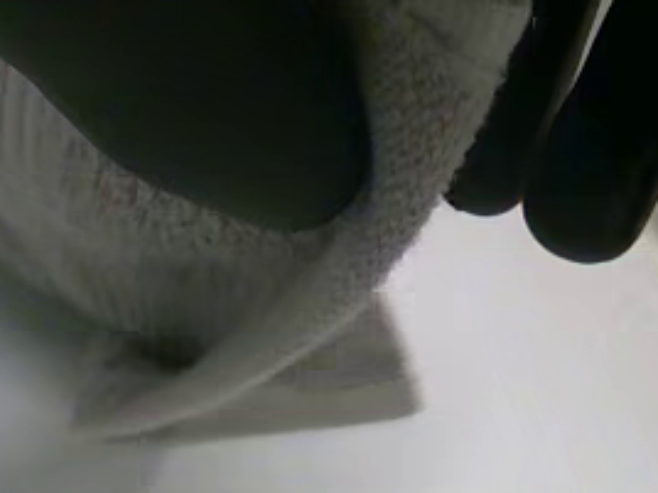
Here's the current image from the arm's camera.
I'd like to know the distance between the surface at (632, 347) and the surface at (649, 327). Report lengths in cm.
About 4.1 cm.
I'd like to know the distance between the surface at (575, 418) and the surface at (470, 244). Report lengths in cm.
About 11.3 cm.
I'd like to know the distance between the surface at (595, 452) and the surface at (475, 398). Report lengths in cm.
About 8.9 cm.
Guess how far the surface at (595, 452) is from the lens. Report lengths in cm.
About 49.1 cm.
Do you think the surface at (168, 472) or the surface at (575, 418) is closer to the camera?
The surface at (168, 472).
